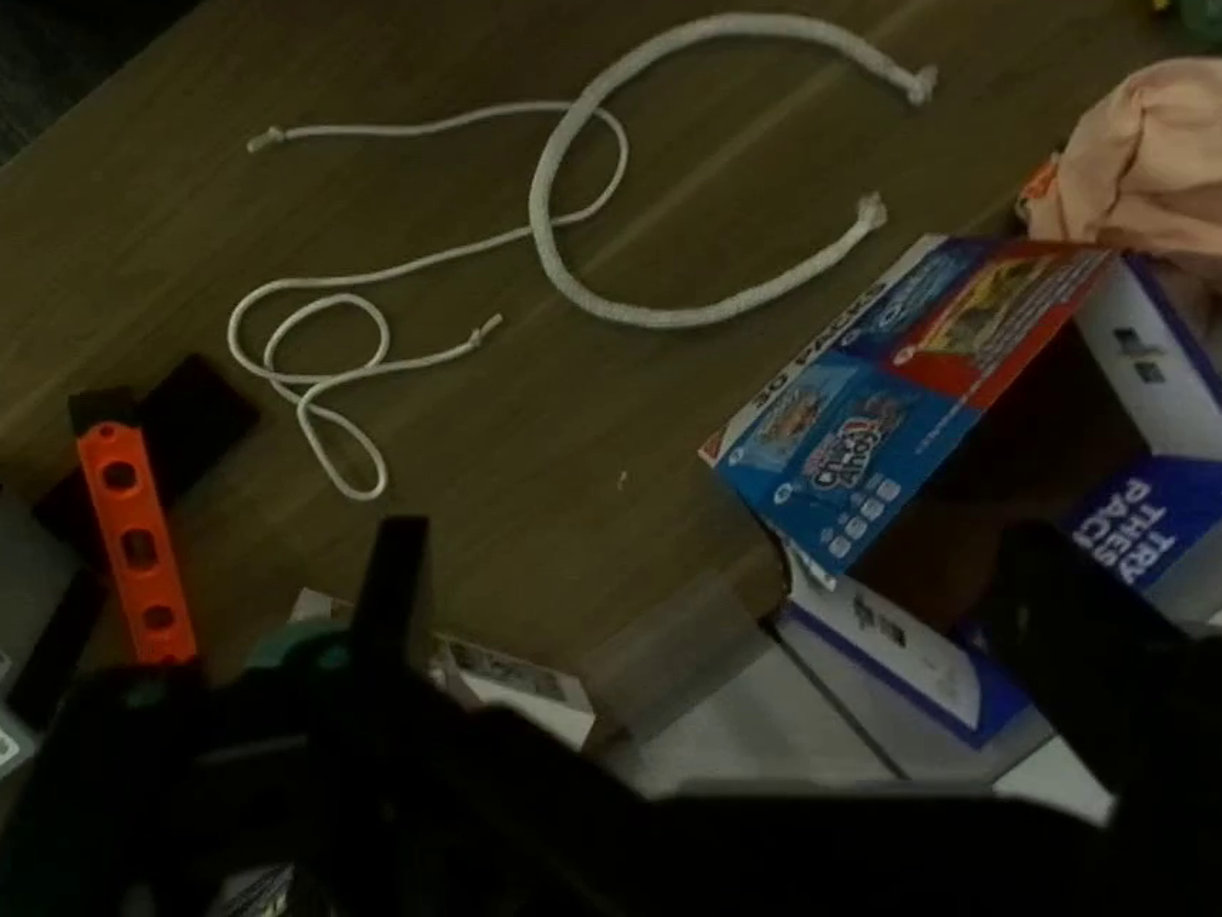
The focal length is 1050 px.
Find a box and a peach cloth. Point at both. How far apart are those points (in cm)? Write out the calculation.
Box: pixel (921, 408), depth ≈ 61.6 cm
Peach cloth: pixel (1201, 166), depth ≈ 70.0 cm
Offset across the image ≈ 27.3 cm
Depth offset = 70.0 − 61.6 = 8.4 cm
Straight-line distance = √(offset across the image² + depth offset²) = √(27.3² + 8.4²) = 28.6 cm
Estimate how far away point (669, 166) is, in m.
0.73
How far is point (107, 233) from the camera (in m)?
0.69
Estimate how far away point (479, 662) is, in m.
0.78
